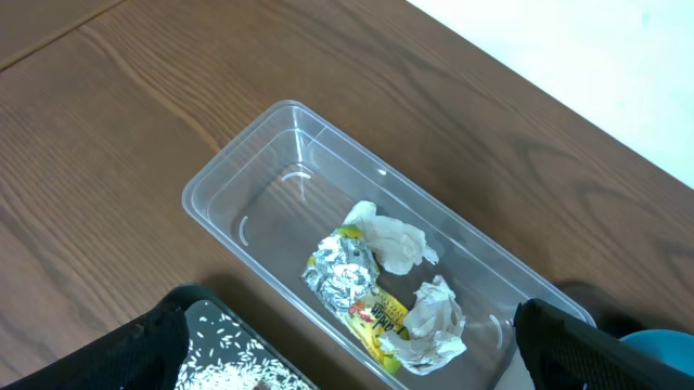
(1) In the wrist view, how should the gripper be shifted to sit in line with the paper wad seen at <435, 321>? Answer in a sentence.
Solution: Translate 7.8 centimeters to the right and 16.9 centimeters down.
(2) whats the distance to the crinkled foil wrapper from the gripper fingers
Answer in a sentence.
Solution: Distance is 22.3 centimeters.
